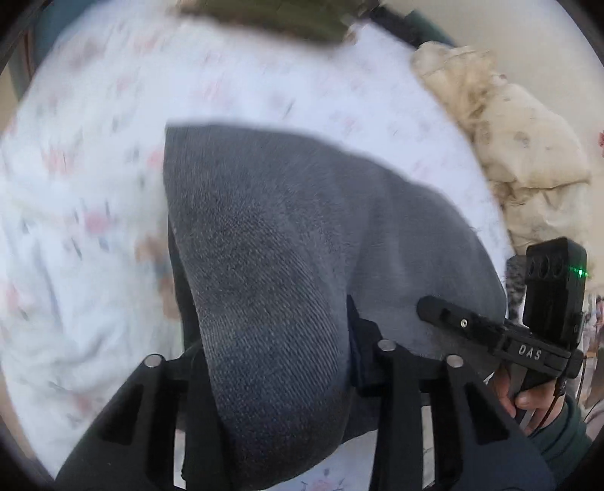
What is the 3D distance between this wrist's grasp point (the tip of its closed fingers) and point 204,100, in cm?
20.2

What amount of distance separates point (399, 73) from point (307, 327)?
0.677 meters

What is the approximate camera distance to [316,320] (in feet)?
0.239

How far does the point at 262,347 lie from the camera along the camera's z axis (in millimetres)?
65

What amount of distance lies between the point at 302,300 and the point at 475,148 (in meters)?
0.780

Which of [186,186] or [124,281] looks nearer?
[186,186]

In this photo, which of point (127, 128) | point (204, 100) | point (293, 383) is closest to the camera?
point (293, 383)

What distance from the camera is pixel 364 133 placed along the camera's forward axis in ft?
0.900

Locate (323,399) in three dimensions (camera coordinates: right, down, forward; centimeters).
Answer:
(0.6, 4.9, 6.1)

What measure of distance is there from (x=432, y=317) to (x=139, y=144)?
268mm

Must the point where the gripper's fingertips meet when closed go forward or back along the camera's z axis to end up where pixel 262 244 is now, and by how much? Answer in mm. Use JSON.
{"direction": "back", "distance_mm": 49}

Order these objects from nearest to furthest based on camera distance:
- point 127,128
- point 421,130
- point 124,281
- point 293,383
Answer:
point 293,383, point 124,281, point 127,128, point 421,130

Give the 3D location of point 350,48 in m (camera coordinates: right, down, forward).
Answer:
(0.104, -0.429, 0.373)

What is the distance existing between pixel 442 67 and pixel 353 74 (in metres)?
0.485

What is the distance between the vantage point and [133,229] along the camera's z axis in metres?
0.125

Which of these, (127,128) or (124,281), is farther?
(127,128)

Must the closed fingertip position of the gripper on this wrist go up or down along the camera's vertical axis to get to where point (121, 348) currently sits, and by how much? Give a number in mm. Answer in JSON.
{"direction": "down", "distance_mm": 30}

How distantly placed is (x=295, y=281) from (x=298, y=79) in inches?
11.36

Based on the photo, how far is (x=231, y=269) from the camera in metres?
0.077

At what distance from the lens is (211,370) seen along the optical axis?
6.1 cm

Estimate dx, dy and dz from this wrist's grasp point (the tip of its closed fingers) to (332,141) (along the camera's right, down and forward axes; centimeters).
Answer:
(3.3, -14.7, 10.8)

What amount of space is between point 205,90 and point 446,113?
685mm

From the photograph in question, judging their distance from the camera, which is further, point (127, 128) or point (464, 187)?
point (464, 187)

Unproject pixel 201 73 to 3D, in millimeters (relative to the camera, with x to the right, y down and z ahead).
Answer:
(-112, -185, 186)

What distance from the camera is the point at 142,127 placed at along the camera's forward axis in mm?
143

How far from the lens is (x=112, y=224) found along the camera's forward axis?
0.384 ft

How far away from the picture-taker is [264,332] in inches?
2.68
